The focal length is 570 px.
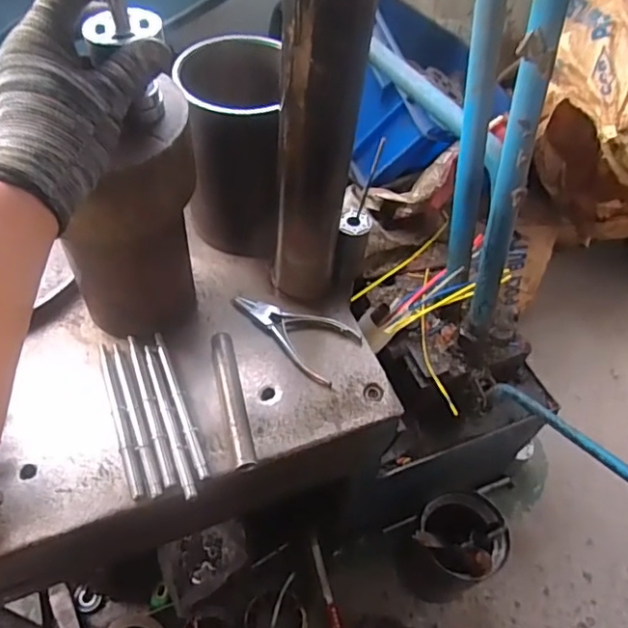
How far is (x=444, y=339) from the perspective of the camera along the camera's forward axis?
701mm

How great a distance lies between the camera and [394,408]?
54.7 centimetres

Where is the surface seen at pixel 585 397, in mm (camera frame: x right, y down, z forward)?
(516, 161, 1100)

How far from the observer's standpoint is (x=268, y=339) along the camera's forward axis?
58.1cm

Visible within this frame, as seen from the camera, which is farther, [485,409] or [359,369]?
[485,409]

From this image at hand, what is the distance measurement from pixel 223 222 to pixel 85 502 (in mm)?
316

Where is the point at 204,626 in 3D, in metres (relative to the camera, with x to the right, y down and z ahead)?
(-0.159, 0.451, 0.789)

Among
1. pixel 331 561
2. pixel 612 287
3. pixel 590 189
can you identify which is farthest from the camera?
pixel 612 287

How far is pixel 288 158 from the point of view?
48.7 centimetres

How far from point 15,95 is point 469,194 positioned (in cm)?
43.4

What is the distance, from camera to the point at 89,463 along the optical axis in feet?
1.606

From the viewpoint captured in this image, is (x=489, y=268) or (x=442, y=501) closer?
(x=489, y=268)

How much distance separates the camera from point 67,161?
33.5 cm

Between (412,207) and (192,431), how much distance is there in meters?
0.435

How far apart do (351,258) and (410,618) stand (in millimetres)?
558

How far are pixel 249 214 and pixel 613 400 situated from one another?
0.847 m

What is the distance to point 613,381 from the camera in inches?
44.26

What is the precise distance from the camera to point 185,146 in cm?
44.3

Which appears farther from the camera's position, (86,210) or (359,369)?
(359,369)

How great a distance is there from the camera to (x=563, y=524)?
0.931 m

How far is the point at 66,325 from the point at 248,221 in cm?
22.0

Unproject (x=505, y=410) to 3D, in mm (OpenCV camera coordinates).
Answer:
(254, 128, 758)

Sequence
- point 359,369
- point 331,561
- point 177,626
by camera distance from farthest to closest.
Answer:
point 331,561 > point 177,626 > point 359,369
